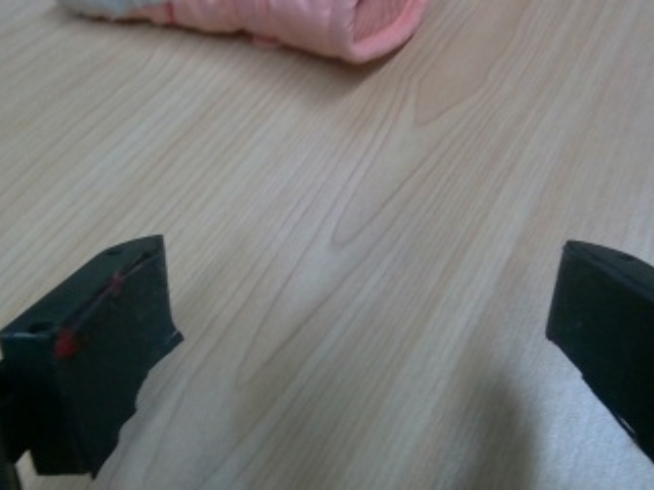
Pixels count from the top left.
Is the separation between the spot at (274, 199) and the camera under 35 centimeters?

yes

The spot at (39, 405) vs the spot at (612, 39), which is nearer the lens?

the spot at (39, 405)

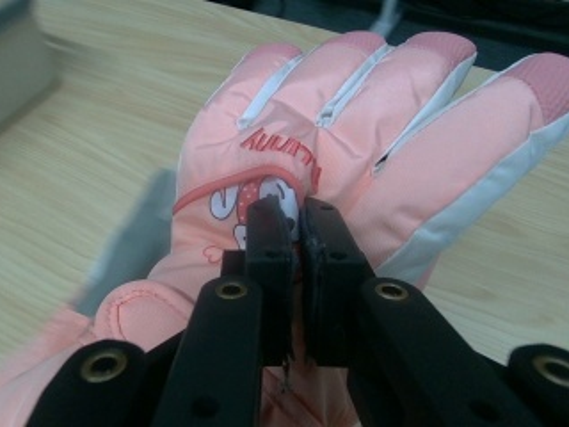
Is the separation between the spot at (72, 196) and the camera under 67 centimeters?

yes

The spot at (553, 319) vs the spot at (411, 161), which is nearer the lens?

the spot at (411, 161)

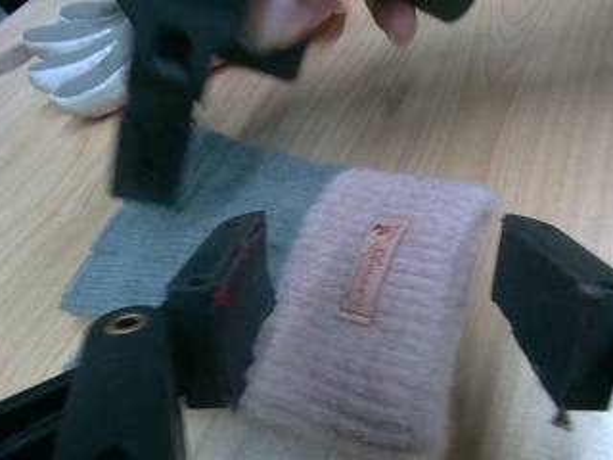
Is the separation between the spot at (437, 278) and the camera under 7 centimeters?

no

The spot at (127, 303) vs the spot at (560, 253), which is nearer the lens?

the spot at (560, 253)

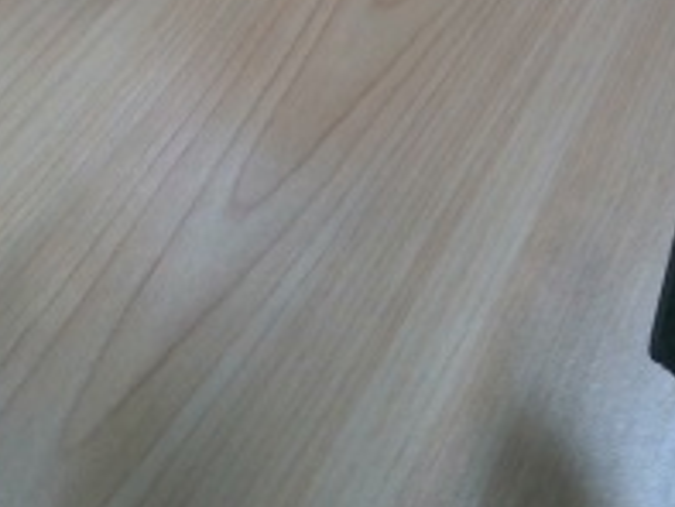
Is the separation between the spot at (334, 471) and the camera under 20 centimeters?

yes

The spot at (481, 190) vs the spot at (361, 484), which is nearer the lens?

the spot at (361, 484)

